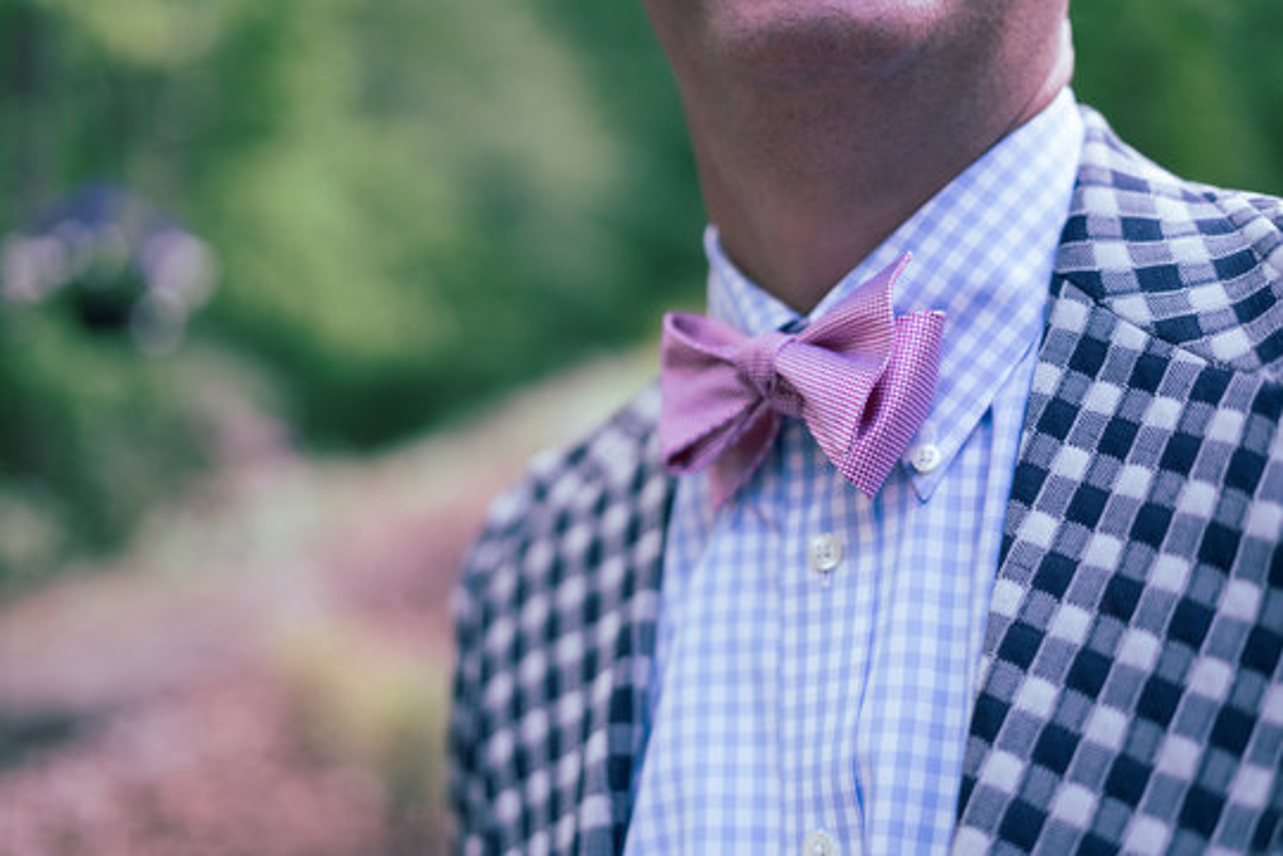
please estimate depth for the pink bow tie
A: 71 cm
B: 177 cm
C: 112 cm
A: 71 cm
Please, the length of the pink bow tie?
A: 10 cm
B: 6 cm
A: 10 cm
